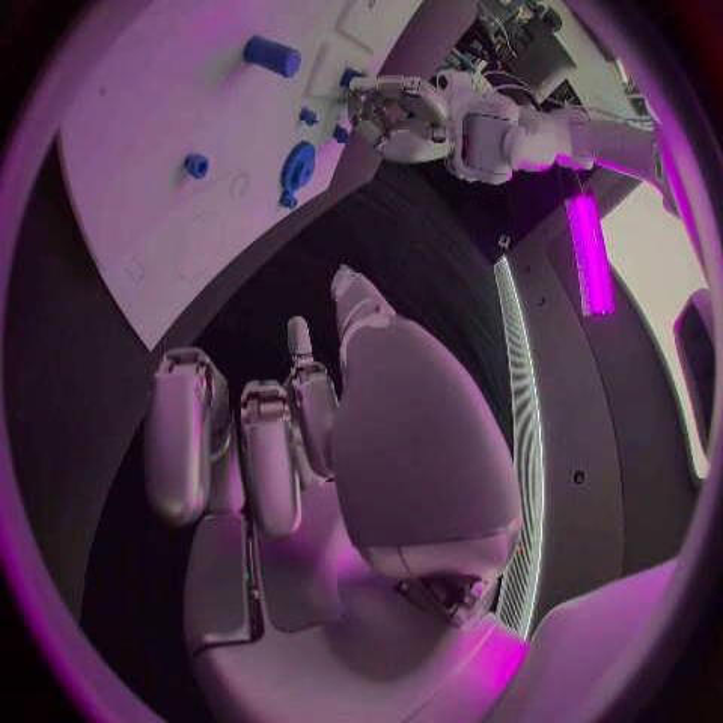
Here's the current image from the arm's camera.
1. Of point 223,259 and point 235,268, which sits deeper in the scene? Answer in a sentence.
Point 235,268 sits farther back.
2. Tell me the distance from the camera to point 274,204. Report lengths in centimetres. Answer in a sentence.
The camera is 24.5 centimetres from point 274,204.
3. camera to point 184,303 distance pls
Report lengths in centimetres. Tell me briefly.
Close to 18.0 centimetres.
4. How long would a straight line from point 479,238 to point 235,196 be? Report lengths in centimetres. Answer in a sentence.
I'd say 290.8 centimetres.
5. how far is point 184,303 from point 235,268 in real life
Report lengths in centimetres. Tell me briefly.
Roughly 10.6 centimetres.
